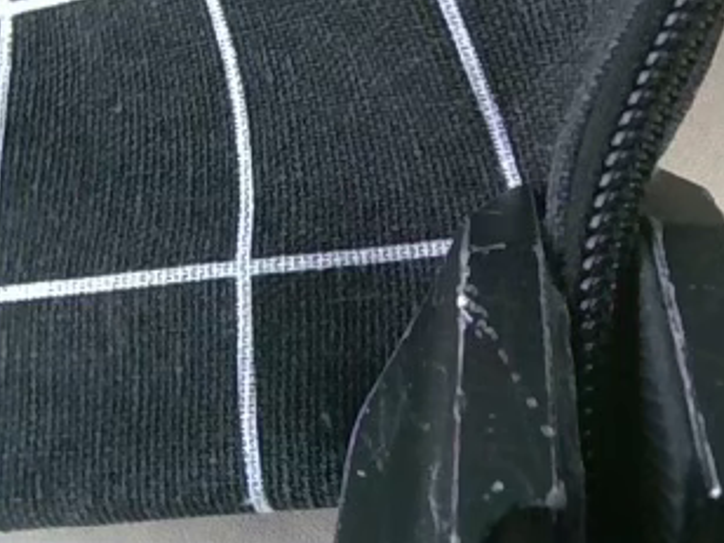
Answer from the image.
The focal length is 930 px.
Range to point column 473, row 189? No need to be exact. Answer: 10 centimeters
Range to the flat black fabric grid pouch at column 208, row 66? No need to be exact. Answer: 12 centimeters
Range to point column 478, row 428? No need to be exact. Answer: 6 centimeters
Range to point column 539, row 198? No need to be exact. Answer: 9 centimeters
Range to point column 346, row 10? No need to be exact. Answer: 11 centimeters
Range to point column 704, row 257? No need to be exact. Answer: 7 centimeters
